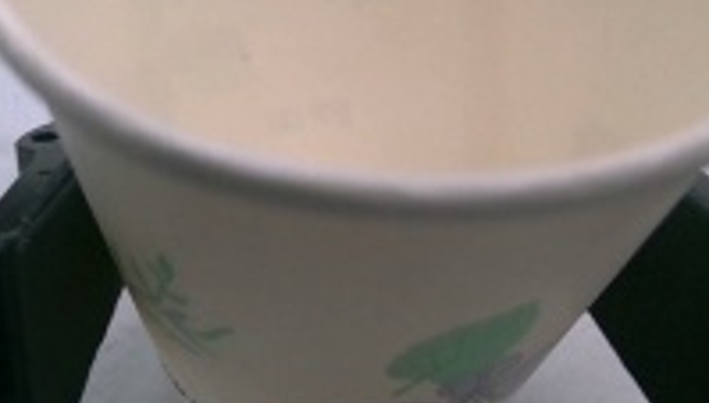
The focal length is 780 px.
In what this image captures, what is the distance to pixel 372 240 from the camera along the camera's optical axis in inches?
1.85

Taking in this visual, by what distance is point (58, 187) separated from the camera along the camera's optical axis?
0.078 metres

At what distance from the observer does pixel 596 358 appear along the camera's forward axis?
0.426 ft

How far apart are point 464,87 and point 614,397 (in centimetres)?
6.2

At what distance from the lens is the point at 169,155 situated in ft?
0.146

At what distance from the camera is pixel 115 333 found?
12.6 cm

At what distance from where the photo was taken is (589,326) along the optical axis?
5.18 inches

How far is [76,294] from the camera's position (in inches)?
3.15

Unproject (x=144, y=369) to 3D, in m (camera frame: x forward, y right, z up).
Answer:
(0.123, -0.034, -0.027)

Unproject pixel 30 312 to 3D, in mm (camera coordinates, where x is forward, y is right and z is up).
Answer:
(71, -30, -10)

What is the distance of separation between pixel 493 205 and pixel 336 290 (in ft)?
0.042

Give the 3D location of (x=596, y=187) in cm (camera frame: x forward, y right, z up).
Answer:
(4.7, 1.4, 0.1)

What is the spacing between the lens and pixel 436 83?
0.306 feet

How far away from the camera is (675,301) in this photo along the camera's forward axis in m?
0.084
